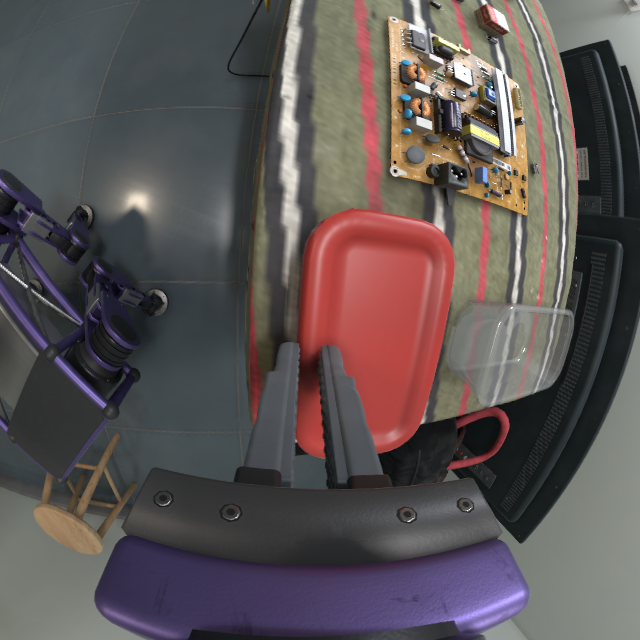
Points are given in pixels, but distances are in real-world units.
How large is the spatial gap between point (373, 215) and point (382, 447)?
16.2 cm

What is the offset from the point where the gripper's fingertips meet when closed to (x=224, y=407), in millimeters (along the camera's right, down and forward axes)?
(-361, 315, 843)

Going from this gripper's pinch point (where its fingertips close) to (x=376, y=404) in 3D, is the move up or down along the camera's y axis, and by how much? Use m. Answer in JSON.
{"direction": "down", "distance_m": 0.037}

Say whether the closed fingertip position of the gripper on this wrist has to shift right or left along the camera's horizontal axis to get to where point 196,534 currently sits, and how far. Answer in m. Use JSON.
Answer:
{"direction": "left", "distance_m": 0.017}

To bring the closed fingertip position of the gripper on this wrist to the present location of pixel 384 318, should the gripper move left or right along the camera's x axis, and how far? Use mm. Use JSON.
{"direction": "right", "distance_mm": 46}

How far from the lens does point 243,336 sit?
95.6 cm

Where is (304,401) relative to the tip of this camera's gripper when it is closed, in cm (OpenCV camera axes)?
(-0.3, 2.9, 0.3)

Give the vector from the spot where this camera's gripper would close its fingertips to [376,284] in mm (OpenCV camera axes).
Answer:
(40, -43, -4)

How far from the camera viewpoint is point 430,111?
176 millimetres

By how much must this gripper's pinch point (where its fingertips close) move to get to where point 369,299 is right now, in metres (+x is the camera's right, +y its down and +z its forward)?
(0.036, -0.034, -0.002)

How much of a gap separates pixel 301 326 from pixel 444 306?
93 mm

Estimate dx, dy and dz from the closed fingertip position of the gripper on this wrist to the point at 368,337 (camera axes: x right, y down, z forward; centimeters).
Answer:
(3.6, -1.1, 0.4)

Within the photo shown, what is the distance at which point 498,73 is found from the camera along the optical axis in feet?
0.537

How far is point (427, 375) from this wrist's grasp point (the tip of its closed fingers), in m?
0.085

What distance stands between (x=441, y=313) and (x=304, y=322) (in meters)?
0.090

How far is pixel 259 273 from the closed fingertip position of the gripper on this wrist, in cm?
6.5

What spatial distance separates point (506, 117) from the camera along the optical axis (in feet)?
0.589

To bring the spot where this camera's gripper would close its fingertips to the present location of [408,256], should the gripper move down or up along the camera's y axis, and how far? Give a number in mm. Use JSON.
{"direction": "up", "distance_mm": 60}

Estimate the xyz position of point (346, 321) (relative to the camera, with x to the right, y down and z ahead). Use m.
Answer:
(0.016, 0.001, 0.165)

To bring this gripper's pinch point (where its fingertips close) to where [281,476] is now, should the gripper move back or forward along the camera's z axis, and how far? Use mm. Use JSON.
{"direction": "back", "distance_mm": 99}
